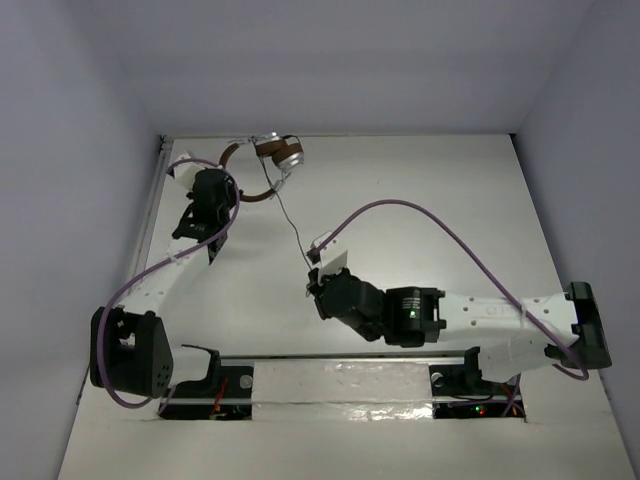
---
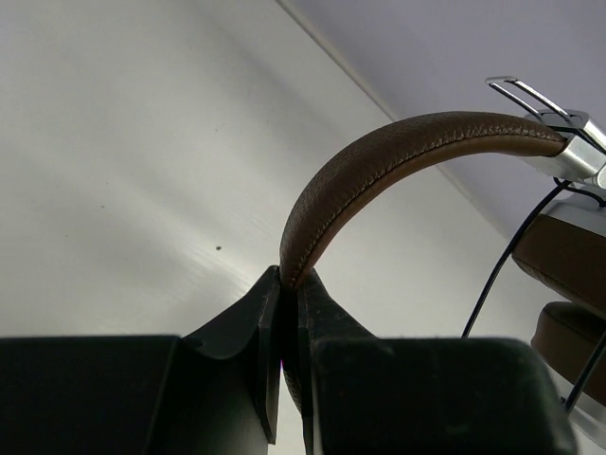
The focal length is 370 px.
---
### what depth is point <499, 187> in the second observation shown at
By my estimate, point <499, 187> in the second observation shown is 54.0 cm from the camera.

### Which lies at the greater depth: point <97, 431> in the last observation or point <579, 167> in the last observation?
Comparing point <579, 167> in the last observation and point <97, 431> in the last observation, the more distant object is point <579, 167> in the last observation.

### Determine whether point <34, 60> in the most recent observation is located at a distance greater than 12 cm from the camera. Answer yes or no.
yes

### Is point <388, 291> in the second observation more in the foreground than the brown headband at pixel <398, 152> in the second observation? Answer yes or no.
no

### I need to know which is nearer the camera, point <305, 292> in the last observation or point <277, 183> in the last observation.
Between point <305, 292> in the last observation and point <277, 183> in the last observation, the lens is nearest to point <305, 292> in the last observation.

